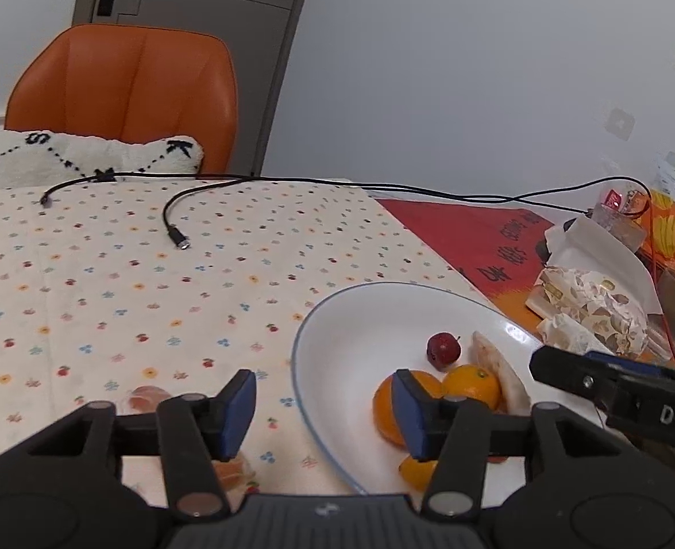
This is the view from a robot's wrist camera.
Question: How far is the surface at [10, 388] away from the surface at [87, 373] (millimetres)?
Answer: 48 millimetres.

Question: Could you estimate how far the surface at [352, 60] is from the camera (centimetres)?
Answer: 128.6 centimetres.

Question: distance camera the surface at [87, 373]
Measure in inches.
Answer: 8.0 inches.

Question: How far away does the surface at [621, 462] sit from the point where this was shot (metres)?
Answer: 0.061 metres.

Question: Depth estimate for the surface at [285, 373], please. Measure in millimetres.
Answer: 256 millimetres.

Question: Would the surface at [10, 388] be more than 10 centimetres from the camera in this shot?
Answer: Yes.

